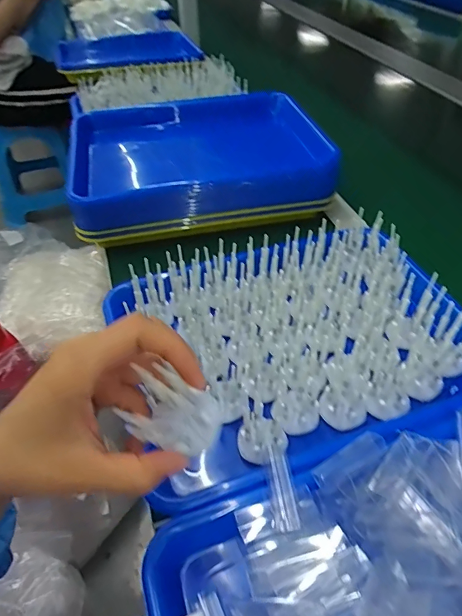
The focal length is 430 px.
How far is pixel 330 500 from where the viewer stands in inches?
11.51

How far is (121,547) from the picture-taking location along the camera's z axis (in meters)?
0.935

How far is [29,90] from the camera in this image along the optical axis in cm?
97.2

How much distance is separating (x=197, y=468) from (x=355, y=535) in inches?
4.82

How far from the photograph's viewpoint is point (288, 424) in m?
0.355

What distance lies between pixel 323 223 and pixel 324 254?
33mm

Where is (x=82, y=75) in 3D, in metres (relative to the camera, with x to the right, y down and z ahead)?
(-0.261, -0.408, 0.758)

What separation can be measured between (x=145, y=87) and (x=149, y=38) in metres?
0.327

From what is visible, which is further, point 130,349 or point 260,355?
point 260,355

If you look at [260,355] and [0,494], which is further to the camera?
[260,355]

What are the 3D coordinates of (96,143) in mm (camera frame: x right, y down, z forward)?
(-187, -228, 599)

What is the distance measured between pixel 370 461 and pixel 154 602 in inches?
6.51

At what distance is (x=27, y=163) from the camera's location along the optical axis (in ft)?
4.410

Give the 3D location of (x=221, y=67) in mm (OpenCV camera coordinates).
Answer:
(-18, -473, 848)

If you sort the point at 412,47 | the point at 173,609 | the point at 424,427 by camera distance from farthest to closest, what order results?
the point at 412,47 → the point at 424,427 → the point at 173,609

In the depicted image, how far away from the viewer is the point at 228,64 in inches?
33.39

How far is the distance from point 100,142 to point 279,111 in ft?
0.926

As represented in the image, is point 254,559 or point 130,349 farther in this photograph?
point 254,559

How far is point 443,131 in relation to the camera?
1539 millimetres

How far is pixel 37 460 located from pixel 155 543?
0.373ft

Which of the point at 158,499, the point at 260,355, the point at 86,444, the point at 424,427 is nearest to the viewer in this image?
the point at 86,444

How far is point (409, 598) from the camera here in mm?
247

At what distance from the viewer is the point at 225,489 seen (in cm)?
30.5
